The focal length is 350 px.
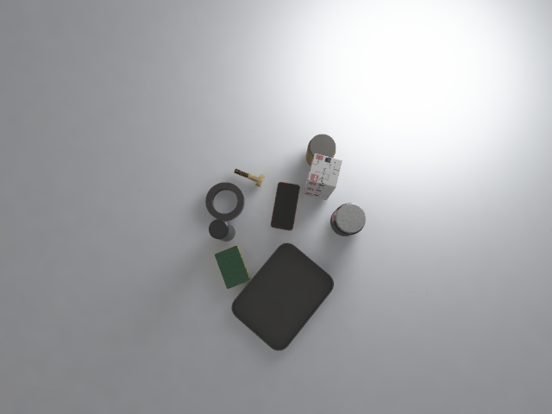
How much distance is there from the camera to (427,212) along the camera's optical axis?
1.047 metres

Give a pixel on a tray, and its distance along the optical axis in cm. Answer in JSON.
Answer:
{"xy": [282, 296], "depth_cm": 101.7}

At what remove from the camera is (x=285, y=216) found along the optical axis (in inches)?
41.18

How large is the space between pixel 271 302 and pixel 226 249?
0.200m

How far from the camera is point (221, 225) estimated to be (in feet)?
3.018

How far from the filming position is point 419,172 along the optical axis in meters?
1.066

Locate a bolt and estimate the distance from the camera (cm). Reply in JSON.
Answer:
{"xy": [251, 177], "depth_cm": 104.7}

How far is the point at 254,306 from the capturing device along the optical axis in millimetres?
1014

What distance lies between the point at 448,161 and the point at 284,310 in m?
0.675

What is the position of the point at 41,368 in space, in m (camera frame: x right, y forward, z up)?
(-0.660, 1.005, -0.457)

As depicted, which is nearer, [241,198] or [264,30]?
[241,198]

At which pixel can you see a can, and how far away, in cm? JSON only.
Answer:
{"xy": [222, 230], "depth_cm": 91.8}

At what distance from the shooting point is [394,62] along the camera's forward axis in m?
1.122

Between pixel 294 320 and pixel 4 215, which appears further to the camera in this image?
pixel 4 215

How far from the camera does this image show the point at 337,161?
873 millimetres

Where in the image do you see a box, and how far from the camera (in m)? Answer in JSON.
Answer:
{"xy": [323, 177], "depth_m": 0.868}

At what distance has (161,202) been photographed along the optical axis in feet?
3.508

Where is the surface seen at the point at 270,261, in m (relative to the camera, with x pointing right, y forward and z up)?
(-0.016, 1.033, -0.162)

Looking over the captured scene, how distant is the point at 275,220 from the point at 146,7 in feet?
2.719

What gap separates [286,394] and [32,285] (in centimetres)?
80.0
